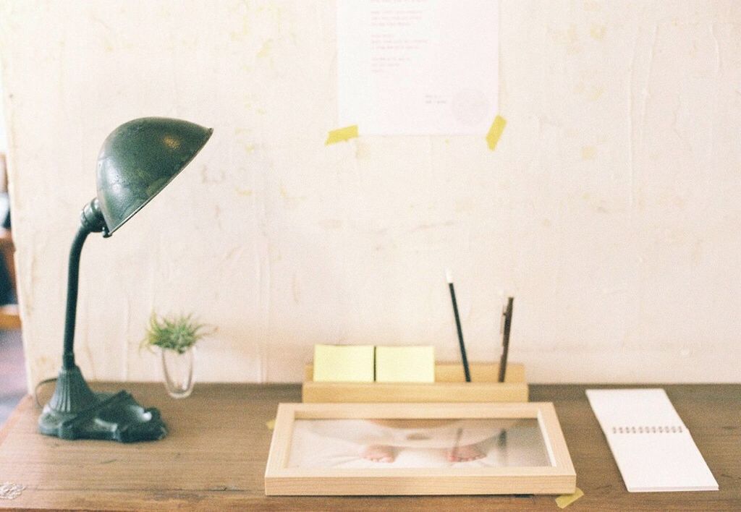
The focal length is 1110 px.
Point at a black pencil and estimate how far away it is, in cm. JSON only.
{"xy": [459, 327], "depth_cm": 142.1}
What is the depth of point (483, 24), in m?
1.36
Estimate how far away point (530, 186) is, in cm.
141.0
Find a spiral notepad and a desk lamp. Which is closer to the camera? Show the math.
Spiral notepad: pixel (650, 441), depth ≈ 133.0 cm
Desk lamp: pixel (112, 208), depth ≈ 120.0 cm
Depths: 120.0 < 133.0
Closer to the camera: desk lamp
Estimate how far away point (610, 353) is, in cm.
147.1
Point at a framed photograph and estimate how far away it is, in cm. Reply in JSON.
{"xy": [419, 449], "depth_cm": 130.8}
